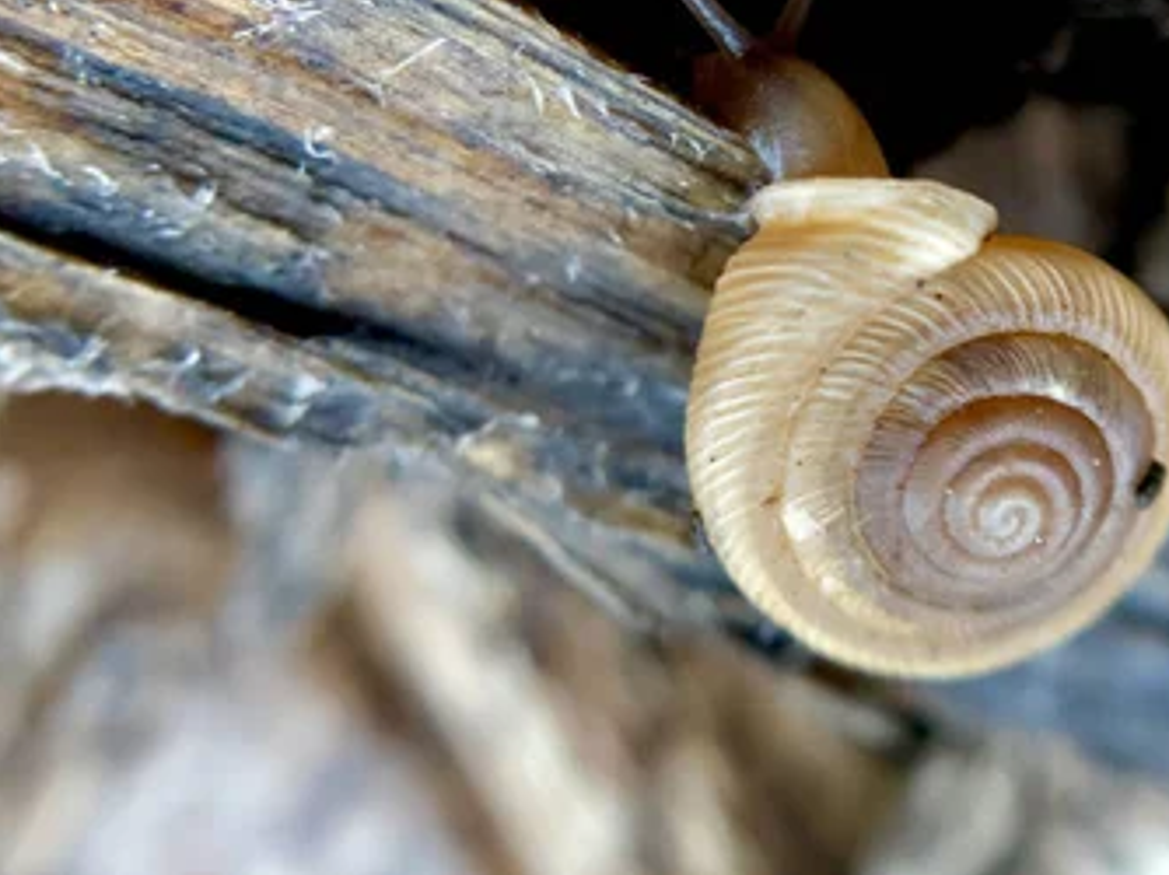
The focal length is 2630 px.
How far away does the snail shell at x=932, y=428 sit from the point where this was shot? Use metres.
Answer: 0.060
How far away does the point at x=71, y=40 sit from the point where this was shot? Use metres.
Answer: 0.056
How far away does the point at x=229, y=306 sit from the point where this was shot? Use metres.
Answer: 0.060
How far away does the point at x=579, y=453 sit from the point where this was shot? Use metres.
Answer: 0.064
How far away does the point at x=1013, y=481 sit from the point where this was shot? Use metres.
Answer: 0.060
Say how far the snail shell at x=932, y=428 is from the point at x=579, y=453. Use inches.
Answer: 0.4
